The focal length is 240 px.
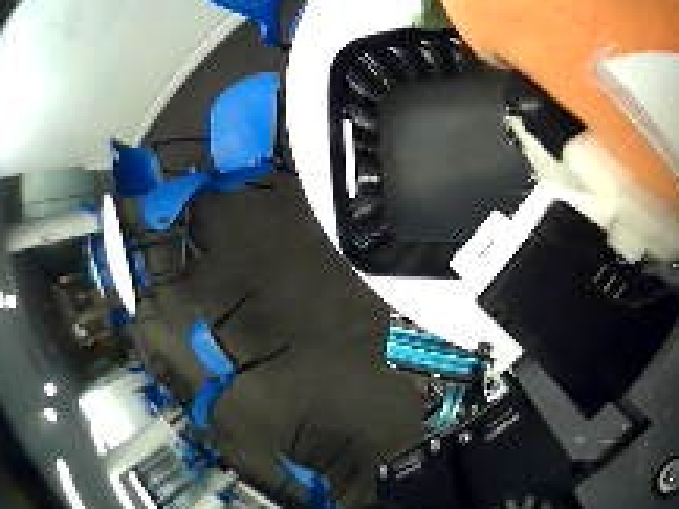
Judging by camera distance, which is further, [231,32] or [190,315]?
[190,315]

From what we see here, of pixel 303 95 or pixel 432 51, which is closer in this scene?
pixel 432 51

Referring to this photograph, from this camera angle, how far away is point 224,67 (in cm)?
166.7

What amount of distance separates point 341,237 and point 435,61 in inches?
11.13

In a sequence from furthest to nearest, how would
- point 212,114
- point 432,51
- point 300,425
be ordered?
point 300,425
point 212,114
point 432,51

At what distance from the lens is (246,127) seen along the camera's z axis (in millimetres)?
904

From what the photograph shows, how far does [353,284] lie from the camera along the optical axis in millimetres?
1504

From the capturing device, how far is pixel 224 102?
95.4cm

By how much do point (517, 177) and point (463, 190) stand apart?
85 mm

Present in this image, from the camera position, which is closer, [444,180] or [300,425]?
[444,180]

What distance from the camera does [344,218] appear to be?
0.300 m

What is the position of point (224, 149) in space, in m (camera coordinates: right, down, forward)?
(-0.547, -0.458, 0.997)

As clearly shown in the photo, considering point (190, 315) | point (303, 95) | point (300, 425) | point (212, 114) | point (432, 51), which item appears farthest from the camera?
point (190, 315)

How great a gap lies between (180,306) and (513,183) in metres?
3.620

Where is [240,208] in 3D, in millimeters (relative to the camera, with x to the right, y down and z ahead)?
(-800, -340, 1854)

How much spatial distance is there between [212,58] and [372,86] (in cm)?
254.7

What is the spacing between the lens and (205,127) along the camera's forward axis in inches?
75.32

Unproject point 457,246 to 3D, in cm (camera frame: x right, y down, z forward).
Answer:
(17.2, -0.8, 32.3)

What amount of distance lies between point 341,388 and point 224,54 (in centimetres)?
304.9

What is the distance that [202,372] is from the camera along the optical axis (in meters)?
3.125

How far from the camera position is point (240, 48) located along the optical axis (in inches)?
60.59

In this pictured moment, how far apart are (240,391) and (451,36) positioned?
3444mm

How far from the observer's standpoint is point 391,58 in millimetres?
248
